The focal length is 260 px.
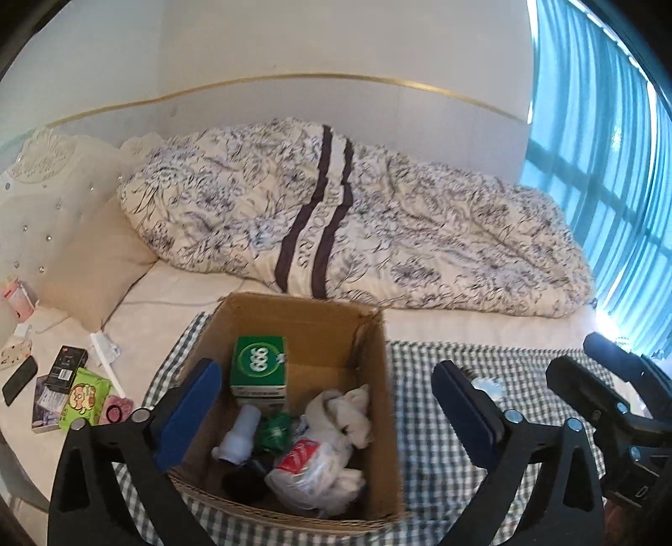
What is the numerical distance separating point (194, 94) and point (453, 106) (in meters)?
1.336

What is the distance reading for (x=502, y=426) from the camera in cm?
6.0

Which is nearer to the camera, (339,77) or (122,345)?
(122,345)

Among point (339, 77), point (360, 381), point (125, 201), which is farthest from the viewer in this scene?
point (339, 77)

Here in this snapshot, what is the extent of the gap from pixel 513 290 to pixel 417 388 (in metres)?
0.379

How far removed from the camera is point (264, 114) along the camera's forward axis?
1.040 meters

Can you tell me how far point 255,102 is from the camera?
1.008 metres

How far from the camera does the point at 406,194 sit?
79.5 centimetres

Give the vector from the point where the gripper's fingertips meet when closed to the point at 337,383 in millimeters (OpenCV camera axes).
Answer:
(19, 125, 281)

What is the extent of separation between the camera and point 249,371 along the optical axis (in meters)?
0.331

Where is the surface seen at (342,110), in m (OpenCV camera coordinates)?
(0.075, -0.827, 0.999)

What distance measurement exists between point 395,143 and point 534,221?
72.1 centimetres

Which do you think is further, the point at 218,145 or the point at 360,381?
the point at 218,145

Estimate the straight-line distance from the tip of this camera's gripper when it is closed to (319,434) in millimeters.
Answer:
189

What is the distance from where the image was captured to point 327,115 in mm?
1021

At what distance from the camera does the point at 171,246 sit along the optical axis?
2.071 feet

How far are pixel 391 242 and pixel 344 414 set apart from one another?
498 millimetres

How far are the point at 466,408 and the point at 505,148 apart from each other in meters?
1.448

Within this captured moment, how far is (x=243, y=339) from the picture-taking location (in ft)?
1.227

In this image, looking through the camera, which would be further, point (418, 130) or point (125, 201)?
point (418, 130)

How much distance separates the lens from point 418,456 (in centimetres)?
30.5

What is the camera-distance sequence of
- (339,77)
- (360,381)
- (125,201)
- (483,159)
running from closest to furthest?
(360,381), (125,201), (339,77), (483,159)

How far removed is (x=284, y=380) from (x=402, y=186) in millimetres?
749

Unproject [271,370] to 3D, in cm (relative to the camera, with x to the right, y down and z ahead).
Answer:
(-7.5, 11.3, 33.8)

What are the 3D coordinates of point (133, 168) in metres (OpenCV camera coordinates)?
(-0.929, -0.577, 0.890)

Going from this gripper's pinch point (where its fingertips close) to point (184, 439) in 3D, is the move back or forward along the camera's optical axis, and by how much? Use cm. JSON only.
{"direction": "back", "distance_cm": 6.1}

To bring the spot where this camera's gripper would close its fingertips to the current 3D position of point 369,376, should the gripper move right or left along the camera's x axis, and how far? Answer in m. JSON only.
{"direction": "right", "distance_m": 0.060}
